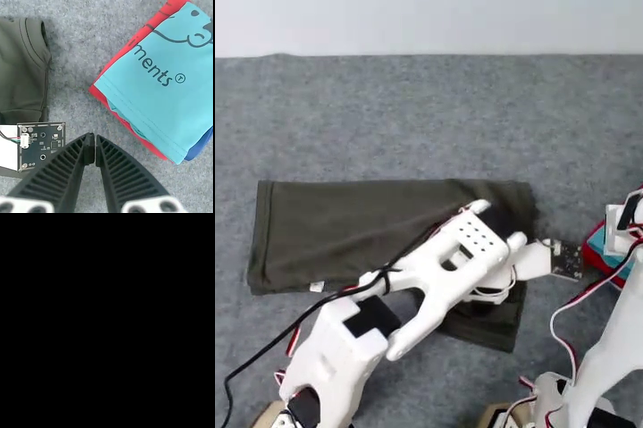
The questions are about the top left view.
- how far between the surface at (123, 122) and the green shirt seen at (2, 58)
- 18.5 centimeters
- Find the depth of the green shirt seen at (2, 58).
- 27.4 centimeters
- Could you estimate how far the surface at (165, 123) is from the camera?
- 22.6 centimeters
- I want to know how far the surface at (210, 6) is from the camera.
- 30.8 centimeters
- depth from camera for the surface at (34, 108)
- 27.2 centimeters
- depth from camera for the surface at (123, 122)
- 24.9 centimeters
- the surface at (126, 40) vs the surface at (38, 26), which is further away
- The surface at (126, 40)
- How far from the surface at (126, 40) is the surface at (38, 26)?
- 12.2 centimeters
